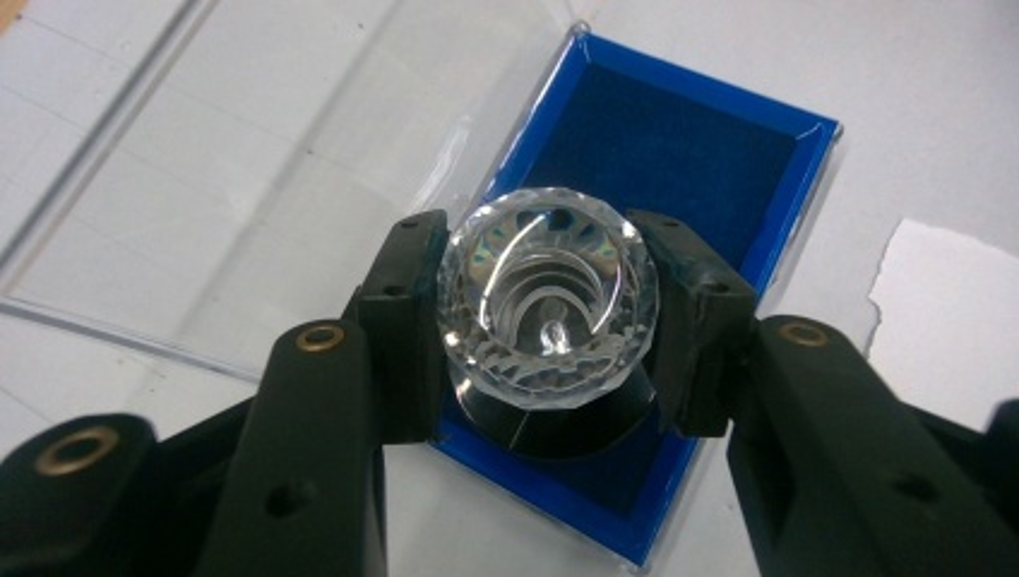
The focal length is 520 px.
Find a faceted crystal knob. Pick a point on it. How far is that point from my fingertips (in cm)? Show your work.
Where the fingertips would meet: at (533, 266), depth ~ 10.8 cm
Faceted crystal knob: at (546, 272), depth ~ 9.6 cm
Ahead = object depth - fingertip depth = 9.6 - 10.8 = -1.2 cm
Right of the fingertips ~ 0.2 cm
Down from the fingertips ~ 0.2 cm
Total distance = sqrt(ahead**2 + right**2 + down**2) = sqrt((-1.2)**2 + 0.2**2 + 0.2**2) = 1.2 cm
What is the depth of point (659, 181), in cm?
15.1
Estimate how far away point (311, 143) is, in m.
0.185
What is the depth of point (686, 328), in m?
0.083
